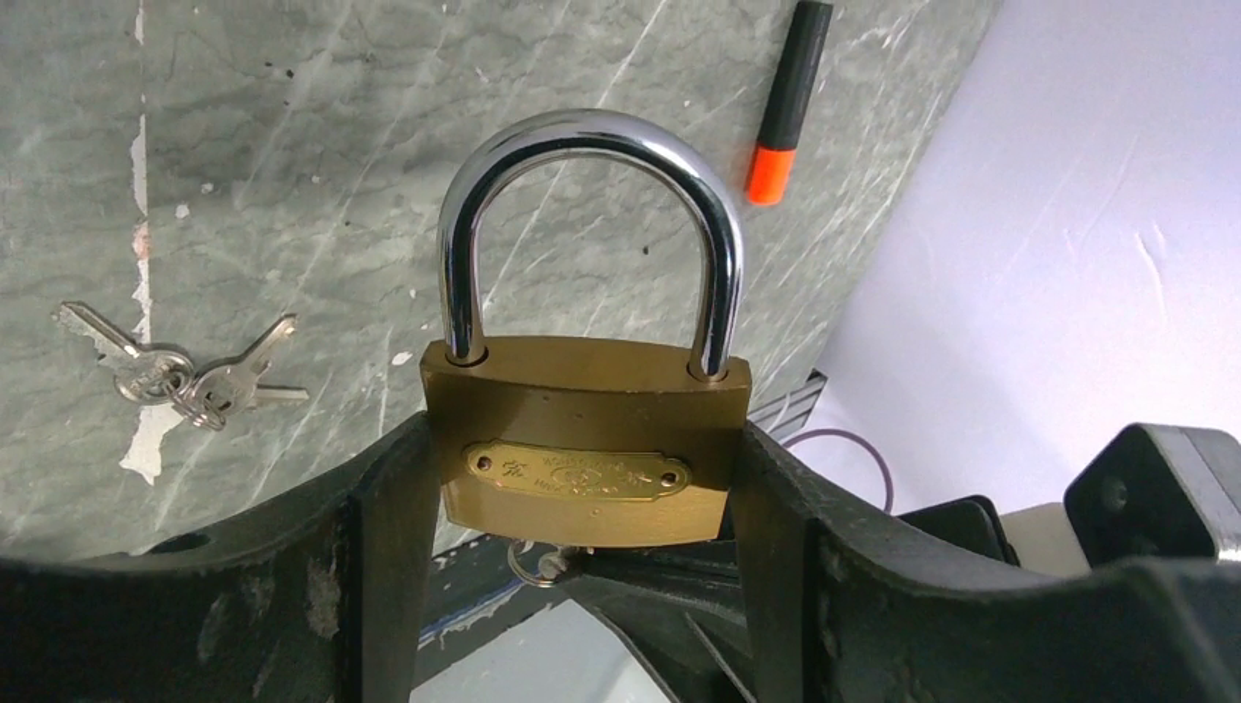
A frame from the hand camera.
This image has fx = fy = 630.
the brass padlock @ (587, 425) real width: 5.5 cm
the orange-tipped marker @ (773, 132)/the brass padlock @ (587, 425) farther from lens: the orange-tipped marker
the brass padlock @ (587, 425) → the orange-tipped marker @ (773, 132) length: 27.2 cm
